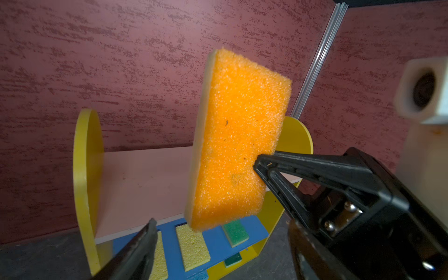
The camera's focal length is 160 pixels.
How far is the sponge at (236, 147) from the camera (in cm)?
11.3
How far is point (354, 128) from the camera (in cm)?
64.9
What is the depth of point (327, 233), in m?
0.115
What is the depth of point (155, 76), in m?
0.473
